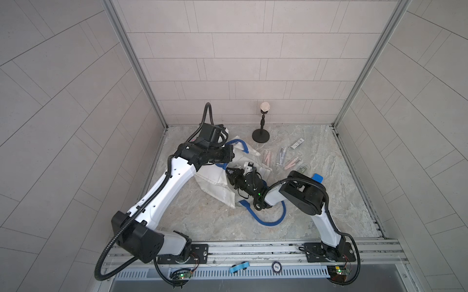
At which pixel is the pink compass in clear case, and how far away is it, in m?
(290, 164), 1.016 m
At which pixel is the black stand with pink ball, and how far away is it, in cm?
(261, 135), 115.2 cm
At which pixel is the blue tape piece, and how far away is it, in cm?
(245, 264), 70.0 cm
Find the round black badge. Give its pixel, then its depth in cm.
(276, 266), 71.0 cm
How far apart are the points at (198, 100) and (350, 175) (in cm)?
97.7
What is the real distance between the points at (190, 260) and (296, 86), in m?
1.00
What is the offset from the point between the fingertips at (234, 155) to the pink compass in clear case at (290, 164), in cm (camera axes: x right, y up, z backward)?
30.3, -7.7, -25.7
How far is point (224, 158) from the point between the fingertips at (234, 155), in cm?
10.1
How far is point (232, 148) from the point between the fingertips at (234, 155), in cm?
10.1
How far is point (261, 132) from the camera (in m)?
1.14
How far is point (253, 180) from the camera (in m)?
0.73
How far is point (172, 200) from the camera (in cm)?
47.1
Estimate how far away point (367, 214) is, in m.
0.85
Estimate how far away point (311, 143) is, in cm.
112.9
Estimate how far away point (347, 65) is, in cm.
94.8
